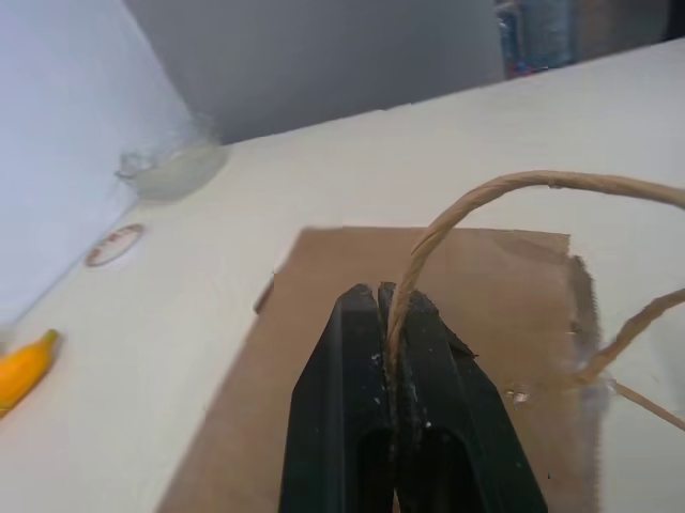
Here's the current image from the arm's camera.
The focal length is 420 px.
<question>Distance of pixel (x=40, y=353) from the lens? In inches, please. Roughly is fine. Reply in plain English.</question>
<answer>Its depth is about 16 inches.</answer>
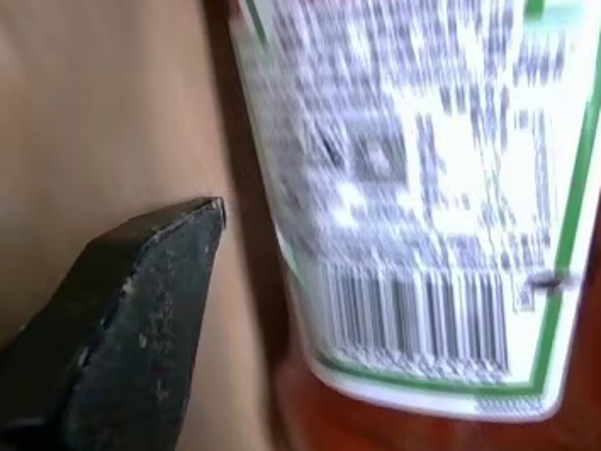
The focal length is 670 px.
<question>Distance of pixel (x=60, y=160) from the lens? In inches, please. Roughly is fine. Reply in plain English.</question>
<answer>Its depth is about 4 inches.</answer>
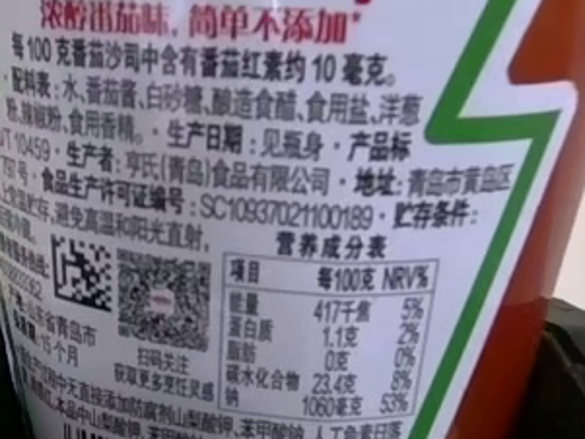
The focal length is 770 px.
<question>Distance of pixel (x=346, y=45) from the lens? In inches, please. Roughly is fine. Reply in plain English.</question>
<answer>Its depth is about 2 inches.</answer>
